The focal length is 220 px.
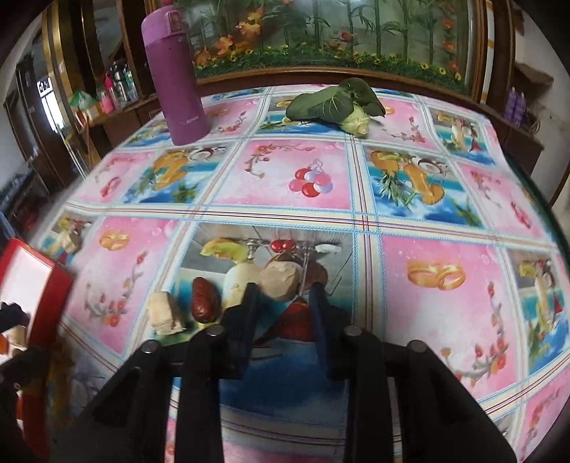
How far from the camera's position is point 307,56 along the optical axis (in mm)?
846

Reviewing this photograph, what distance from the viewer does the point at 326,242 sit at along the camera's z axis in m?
0.154

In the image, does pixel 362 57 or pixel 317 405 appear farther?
pixel 362 57

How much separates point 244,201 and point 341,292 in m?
0.113

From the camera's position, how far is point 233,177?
0.714 feet

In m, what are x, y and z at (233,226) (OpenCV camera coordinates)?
(-0.039, -0.007, 0.172)

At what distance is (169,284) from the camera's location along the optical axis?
14.2 centimetres

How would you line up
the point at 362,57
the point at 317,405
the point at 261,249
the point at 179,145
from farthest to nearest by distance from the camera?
the point at 362,57 → the point at 179,145 → the point at 261,249 → the point at 317,405

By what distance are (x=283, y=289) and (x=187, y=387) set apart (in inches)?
3.35

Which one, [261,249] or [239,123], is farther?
[239,123]

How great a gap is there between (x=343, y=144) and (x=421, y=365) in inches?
9.85

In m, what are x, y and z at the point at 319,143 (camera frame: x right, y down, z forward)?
(0.045, -0.113, 0.252)

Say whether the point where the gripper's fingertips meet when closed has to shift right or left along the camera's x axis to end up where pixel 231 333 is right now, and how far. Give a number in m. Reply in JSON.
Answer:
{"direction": "left", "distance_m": 0.021}

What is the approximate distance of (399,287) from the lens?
0.413 ft

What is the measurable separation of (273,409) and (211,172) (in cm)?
22.7

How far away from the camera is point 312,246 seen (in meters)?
0.153

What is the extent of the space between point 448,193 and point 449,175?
0.044 m

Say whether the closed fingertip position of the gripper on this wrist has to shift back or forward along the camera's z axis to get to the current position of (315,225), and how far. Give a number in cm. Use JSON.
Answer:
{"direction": "forward", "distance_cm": 3.6}

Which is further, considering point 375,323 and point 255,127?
point 255,127

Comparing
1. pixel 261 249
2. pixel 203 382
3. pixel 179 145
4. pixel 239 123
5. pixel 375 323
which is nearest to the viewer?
pixel 203 382

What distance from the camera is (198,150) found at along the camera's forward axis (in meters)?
0.272

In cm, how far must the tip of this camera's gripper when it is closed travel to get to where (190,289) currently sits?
6.5

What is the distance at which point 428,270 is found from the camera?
130 millimetres

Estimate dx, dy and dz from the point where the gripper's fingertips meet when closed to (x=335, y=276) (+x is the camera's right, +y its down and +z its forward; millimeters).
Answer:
(33, -10, 7)

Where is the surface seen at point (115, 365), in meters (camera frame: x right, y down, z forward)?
(-0.117, 0.092, 0.100)

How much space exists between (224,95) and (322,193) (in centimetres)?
36.3

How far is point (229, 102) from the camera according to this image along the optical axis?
363 millimetres
